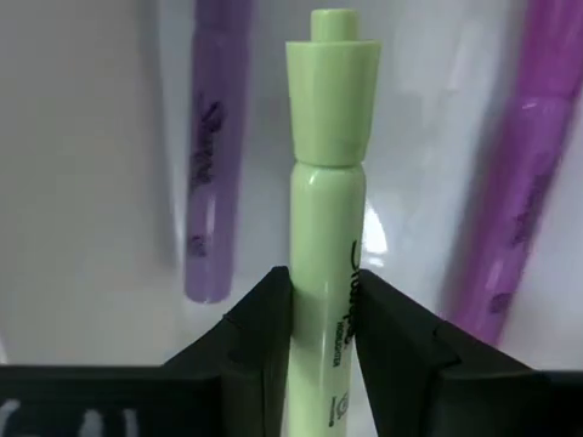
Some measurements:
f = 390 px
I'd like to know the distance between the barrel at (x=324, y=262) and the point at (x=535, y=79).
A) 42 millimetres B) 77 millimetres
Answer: B
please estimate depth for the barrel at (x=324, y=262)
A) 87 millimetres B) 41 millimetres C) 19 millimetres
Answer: A
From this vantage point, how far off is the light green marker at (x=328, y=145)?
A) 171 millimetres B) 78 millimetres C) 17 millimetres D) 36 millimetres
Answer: B
